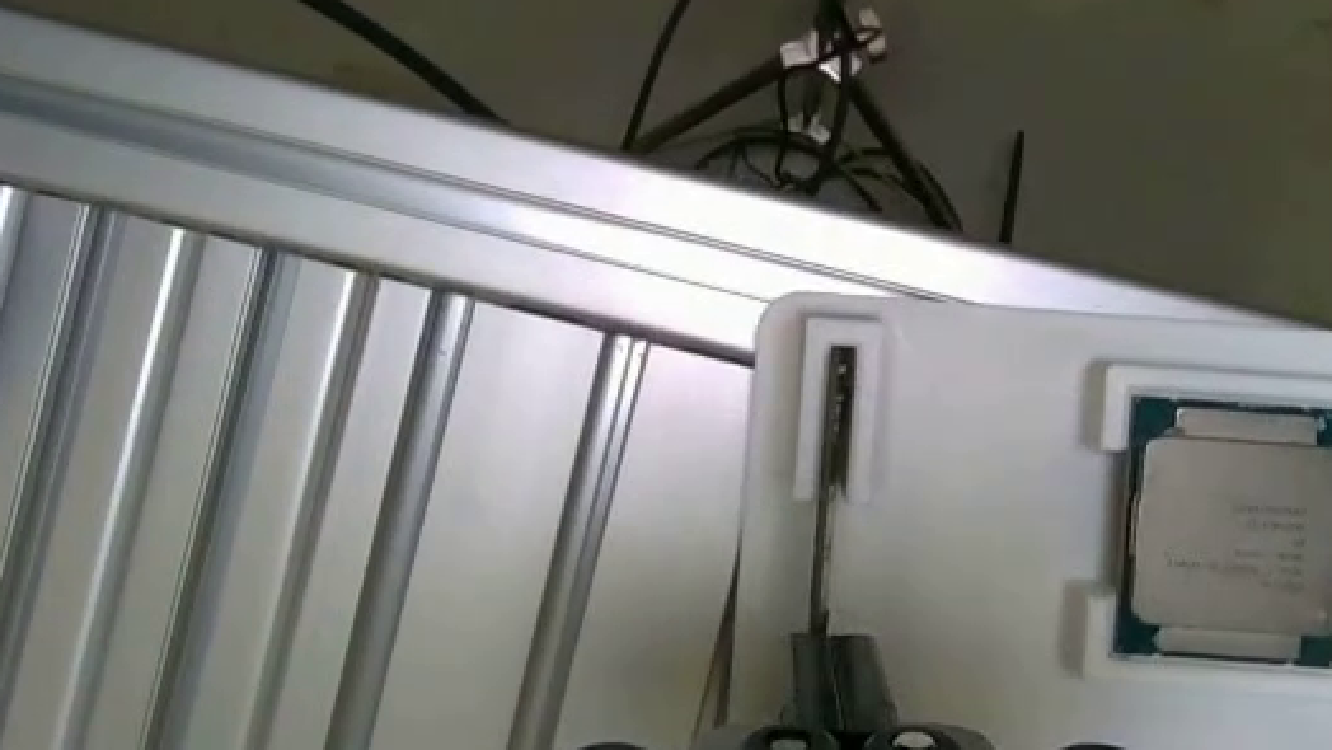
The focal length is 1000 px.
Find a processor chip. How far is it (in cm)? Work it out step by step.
Pixel: (1236, 486)
Opposite edges: (1226, 659), (1244, 406)
Span in pixels = sqrt((1244 - 1226)^2 + (659 - 406)^2) = 254 px
True span ≈ 5.1 cm
Distance from the camera = focal length * true span / span in pixels = 1000 * 5.1 / 254 = 20.1 cm
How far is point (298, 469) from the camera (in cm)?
22.1
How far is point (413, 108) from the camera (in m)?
0.223
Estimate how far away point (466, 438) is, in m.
0.221
